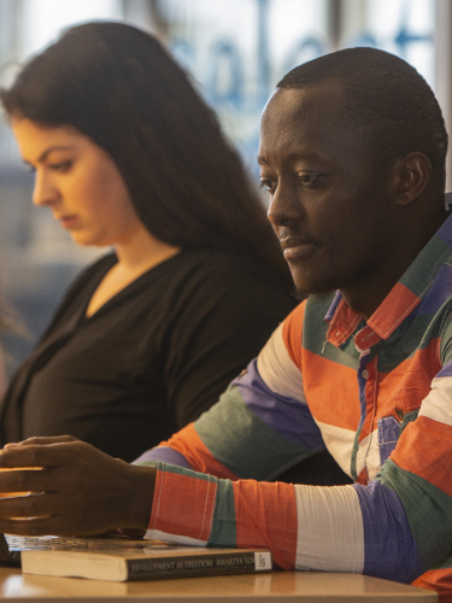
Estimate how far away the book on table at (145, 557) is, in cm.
346.1
